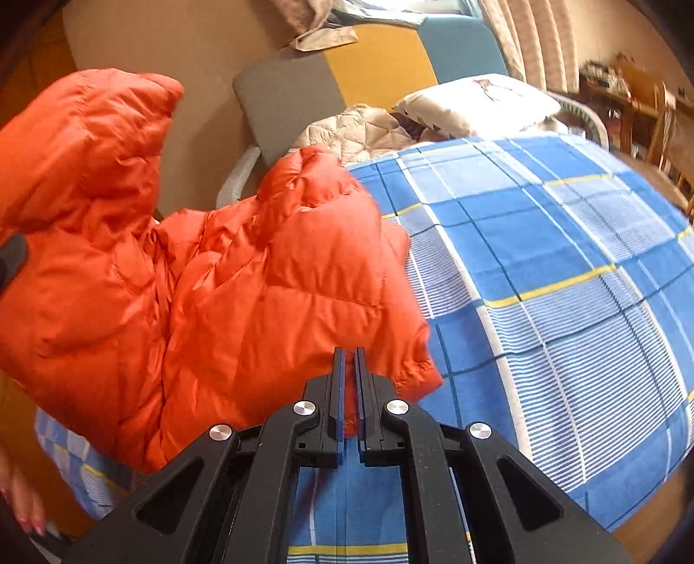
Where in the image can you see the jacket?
(217, 286)

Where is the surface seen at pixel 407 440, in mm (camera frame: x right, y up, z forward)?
(16, -41, 63)

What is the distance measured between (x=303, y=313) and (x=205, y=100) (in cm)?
145.7

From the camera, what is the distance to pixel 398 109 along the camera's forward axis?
0.677m

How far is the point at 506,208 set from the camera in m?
0.253

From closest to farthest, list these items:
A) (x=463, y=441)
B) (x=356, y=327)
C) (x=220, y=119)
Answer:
1. (x=463, y=441)
2. (x=356, y=327)
3. (x=220, y=119)

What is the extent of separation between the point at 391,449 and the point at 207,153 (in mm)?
1573

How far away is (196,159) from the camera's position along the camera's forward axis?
1.197 meters

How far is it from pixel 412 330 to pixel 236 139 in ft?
4.746

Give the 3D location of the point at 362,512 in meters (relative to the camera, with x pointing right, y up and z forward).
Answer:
(0.009, -0.135, 0.120)

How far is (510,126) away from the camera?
51.3 cm

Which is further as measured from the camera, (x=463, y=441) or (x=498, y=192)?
(x=498, y=192)

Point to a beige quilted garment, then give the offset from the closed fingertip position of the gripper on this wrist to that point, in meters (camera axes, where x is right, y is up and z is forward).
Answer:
[360, 135], offset (0.040, 0.521, 0.611)

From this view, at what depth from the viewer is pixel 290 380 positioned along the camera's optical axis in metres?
0.119

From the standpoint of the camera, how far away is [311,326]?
12.6cm

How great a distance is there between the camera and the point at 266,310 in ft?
0.442

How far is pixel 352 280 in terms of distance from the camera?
130mm

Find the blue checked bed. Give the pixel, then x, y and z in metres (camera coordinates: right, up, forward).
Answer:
(542, 269), at (0.173, 0.018, 0.190)

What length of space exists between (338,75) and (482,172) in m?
0.794

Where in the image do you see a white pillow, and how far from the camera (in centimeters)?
(477, 100), 52.9 centimeters

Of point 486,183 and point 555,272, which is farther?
point 486,183
